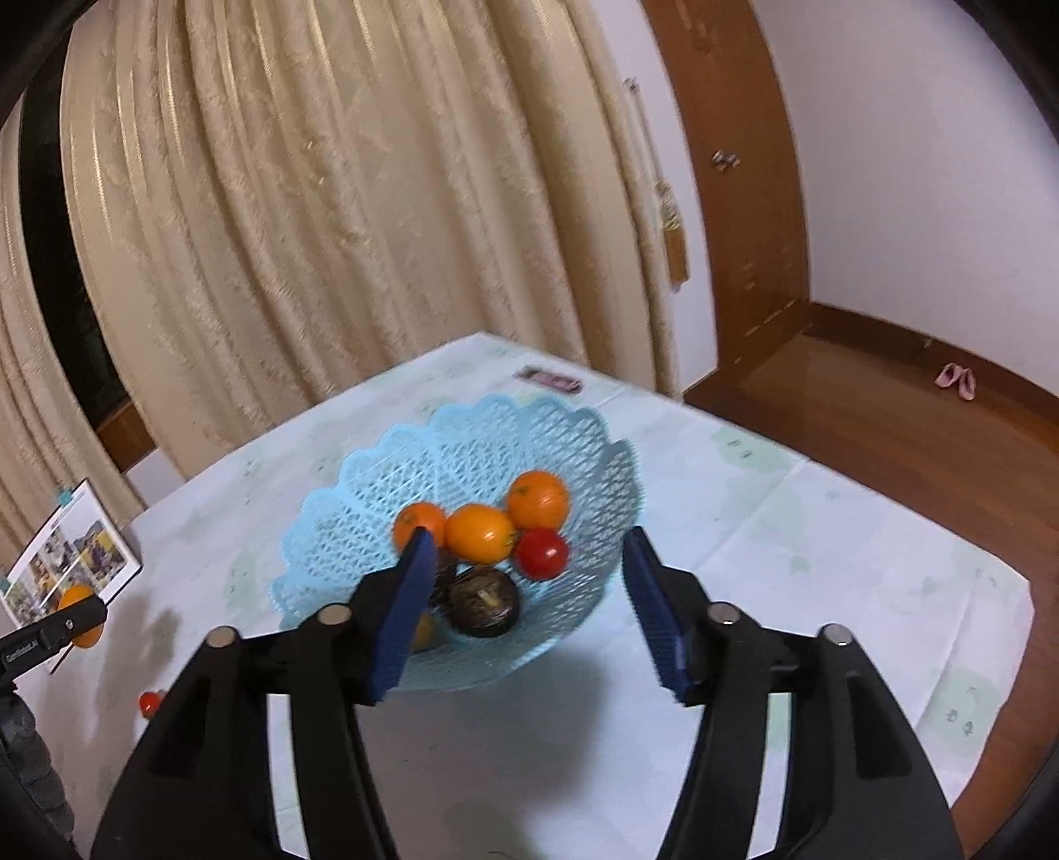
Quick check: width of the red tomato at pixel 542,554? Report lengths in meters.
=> A grasp on the red tomato at pixel 542,554 requires a jaw opening of about 0.029 meters.
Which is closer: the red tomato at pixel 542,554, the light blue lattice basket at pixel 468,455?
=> In the comparison between the red tomato at pixel 542,554 and the light blue lattice basket at pixel 468,455, the closer to the camera is the red tomato.
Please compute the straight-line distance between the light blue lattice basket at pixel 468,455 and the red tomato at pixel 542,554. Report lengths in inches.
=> Straight-line distance, the light blue lattice basket at pixel 468,455 to the red tomato at pixel 542,554: 4.5 inches.
